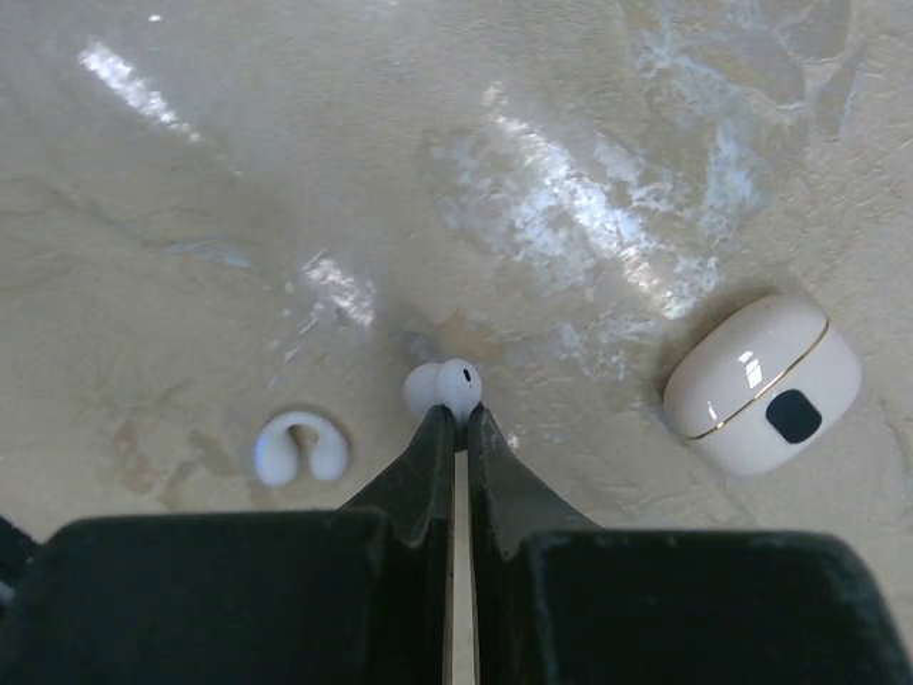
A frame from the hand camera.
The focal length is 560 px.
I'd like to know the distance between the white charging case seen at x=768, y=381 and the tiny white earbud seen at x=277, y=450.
145 mm
